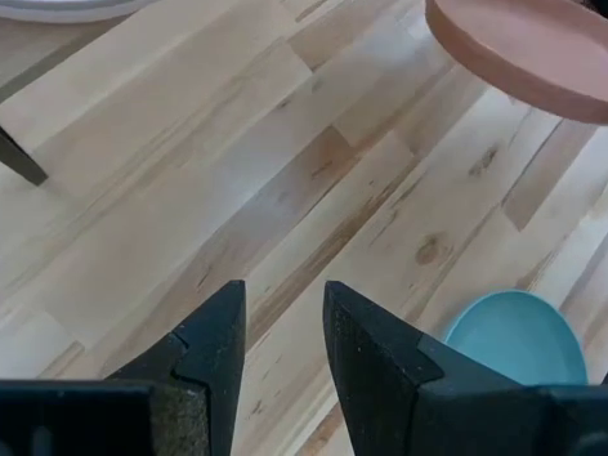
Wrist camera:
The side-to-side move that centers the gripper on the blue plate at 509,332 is 24.7 cm to the right.
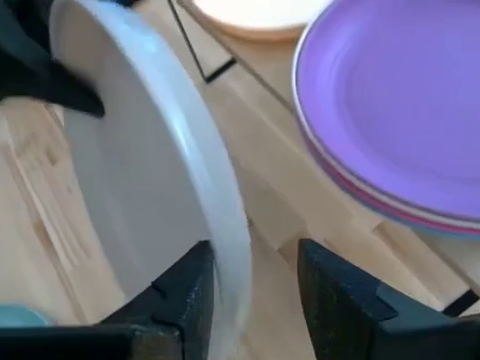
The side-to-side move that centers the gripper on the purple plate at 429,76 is 12.0 cm to the right.
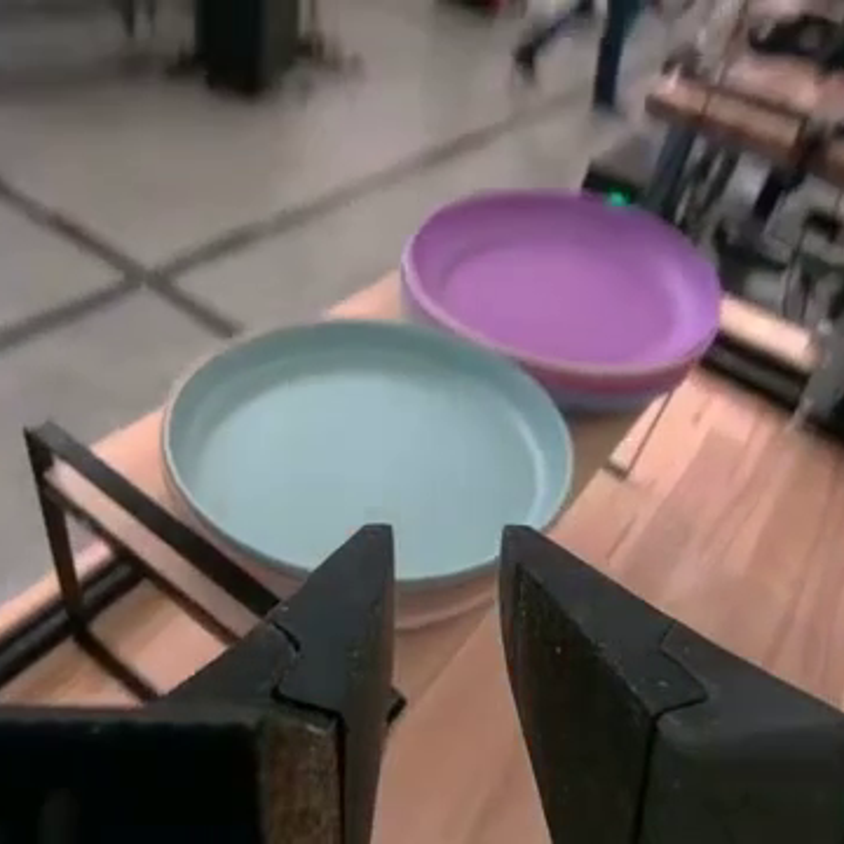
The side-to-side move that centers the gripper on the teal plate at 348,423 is 3.1 cm to the left.
